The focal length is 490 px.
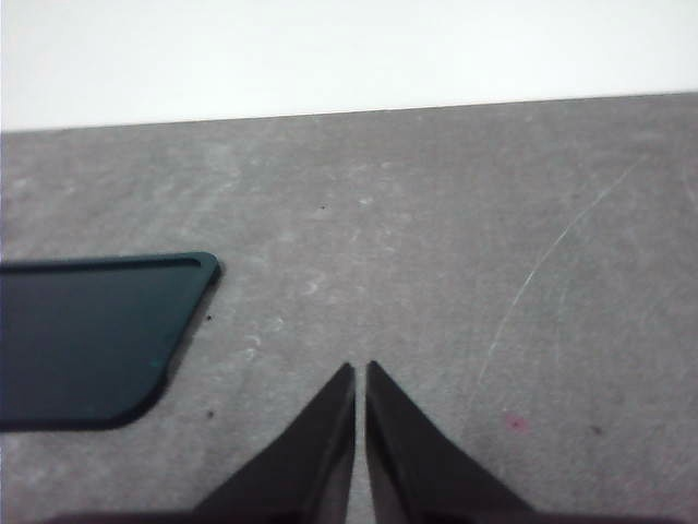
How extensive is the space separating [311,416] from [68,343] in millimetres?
289

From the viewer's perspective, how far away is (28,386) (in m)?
0.288

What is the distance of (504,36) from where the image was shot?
2.045 feet

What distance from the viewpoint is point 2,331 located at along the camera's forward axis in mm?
336

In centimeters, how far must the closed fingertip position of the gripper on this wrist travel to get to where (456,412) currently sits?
14.7

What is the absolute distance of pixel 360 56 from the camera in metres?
0.649

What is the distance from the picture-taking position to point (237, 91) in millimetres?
688

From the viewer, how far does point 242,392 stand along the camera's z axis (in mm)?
276

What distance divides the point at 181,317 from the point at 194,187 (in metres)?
0.230

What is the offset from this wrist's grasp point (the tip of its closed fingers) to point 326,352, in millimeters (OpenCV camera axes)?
(-20, 26, 174)

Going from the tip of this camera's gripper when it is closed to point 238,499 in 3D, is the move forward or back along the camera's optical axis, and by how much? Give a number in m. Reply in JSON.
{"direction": "back", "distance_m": 0.054}

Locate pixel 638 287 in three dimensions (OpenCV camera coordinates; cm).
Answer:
(18.3, 1.8, 32.2)

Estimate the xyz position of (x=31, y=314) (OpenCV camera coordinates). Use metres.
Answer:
(-0.231, 0.039, 0.350)

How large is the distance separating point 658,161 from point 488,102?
0.830 feet

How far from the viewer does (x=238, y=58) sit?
0.663 meters

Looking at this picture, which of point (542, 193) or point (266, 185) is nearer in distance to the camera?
point (542, 193)

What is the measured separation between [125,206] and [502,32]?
19.33 inches

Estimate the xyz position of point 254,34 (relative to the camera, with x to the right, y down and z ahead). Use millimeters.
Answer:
(-135, -296, 646)

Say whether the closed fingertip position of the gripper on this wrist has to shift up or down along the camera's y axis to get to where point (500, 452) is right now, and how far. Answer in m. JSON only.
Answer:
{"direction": "down", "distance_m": 0.060}

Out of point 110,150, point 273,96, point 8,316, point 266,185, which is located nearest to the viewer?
point 8,316

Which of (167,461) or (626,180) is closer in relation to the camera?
(167,461)

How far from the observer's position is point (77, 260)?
40.8 centimetres

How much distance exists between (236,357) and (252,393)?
0.033m

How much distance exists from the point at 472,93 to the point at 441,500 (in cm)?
66.5

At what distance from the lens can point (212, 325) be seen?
0.327m

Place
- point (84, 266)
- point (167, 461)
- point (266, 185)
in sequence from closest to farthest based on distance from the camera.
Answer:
point (167, 461) < point (84, 266) < point (266, 185)

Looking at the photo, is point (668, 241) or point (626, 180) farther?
point (626, 180)
